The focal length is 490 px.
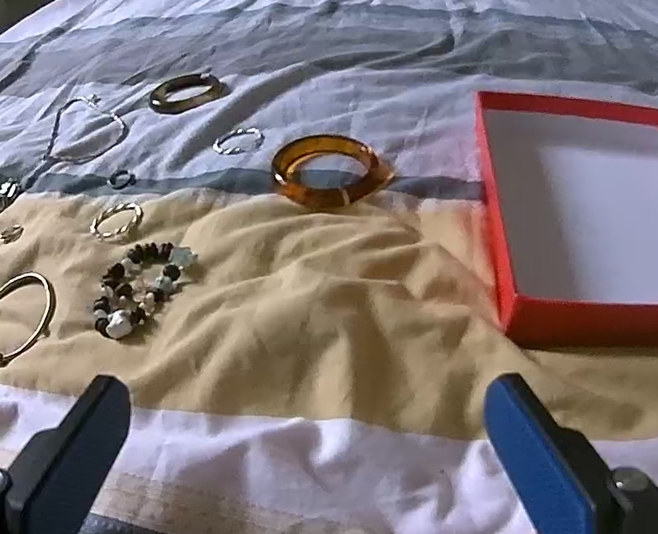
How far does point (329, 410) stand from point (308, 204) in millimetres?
152

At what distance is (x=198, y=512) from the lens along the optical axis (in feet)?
0.557

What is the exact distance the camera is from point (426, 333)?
23.6 centimetres

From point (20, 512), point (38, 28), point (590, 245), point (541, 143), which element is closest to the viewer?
point (20, 512)

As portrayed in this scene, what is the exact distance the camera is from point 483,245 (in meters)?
0.283

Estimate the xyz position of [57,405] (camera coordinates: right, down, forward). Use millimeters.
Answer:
(-136, 72, 213)

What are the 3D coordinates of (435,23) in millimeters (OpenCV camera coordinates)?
(145, -320, 580)

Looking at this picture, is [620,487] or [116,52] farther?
[116,52]

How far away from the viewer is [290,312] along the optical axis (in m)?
0.238

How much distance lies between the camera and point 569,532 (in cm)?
6.9

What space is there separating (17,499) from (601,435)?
0.724 feet

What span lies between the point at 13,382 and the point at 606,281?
0.348 metres

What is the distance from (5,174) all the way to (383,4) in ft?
1.846

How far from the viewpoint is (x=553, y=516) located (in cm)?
7.5

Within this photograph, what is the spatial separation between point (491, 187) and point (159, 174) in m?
0.245

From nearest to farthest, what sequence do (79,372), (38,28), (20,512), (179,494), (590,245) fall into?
(20,512)
(179,494)
(79,372)
(590,245)
(38,28)

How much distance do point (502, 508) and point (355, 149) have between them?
0.264 meters

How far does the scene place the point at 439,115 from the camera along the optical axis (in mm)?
399

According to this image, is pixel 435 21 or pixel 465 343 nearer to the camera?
pixel 465 343

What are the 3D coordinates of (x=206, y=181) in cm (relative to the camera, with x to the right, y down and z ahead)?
(-9.0, -6.2, 34.7)

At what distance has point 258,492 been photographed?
0.178 m

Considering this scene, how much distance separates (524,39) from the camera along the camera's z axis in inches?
20.75

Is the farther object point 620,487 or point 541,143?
point 541,143
